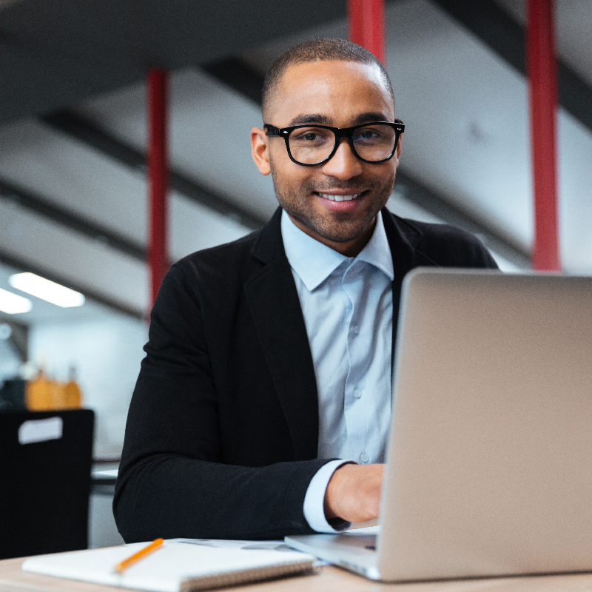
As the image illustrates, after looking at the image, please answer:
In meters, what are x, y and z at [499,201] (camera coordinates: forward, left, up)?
(6.04, -1.59, 0.73)

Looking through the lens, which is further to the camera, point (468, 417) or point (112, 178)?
point (112, 178)

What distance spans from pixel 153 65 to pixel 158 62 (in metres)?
0.08

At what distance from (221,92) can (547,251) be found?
116 inches

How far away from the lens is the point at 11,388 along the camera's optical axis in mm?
6285

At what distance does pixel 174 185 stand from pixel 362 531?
6.44m

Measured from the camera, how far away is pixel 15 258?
8.05m

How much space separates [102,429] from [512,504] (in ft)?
28.5

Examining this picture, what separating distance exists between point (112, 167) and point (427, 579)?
6.72 meters

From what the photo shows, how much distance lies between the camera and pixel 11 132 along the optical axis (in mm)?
6621

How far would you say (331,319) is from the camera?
3.99 ft

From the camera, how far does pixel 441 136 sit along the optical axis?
552 centimetres

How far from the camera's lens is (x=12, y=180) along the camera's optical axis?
7.32m

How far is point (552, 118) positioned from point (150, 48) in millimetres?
2544

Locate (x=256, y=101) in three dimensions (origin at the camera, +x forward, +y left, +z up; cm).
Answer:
(553, 28, 138)

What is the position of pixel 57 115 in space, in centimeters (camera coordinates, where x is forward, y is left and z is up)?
(648, 199, 151)

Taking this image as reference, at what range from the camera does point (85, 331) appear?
934 centimetres

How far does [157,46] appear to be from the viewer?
4891mm

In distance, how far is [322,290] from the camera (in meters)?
1.24

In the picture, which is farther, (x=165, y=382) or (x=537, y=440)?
(x=165, y=382)

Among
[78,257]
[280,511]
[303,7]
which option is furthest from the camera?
[78,257]

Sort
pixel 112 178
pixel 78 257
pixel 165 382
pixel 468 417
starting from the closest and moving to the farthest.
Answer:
pixel 468 417
pixel 165 382
pixel 112 178
pixel 78 257

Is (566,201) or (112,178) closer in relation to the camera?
(566,201)
